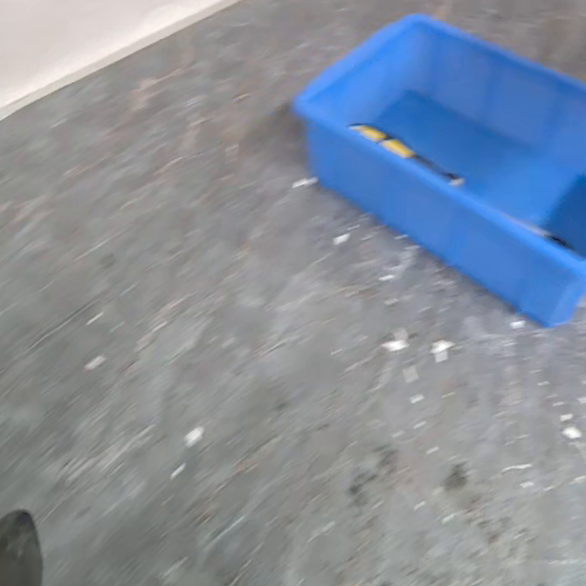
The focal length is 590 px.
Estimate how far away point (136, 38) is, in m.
0.540
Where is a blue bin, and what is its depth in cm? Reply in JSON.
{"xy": [529, 179], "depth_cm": 40.0}
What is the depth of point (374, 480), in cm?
27.5
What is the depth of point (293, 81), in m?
0.483
